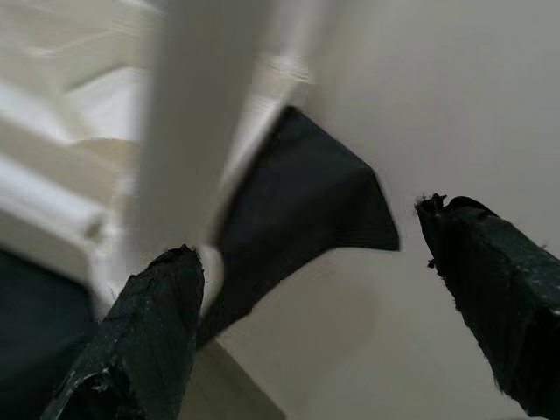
Camera-wise, pixel <542, 269> or pixel <327, 78>, which is closer? Tell me briefly.
=> It's pixel <542, 269>.
Please determine how far apart pixel <137, 304> and pixel <377, 117> are. (Unit: inches) Tell me briefly.
=> Looks like 12.2 inches.
Find which of pixel <137, 304> and pixel <377, 117> lies farther from the camera. Tell me briefly.
=> Pixel <377, 117> is deeper.
In this image, is pixel <184, 317> over 7 inches away from the camera?
=> no
depth from camera for pixel <124, 328>
(Unit: inches) Tell me briefly.
=> About 2.6 inches.
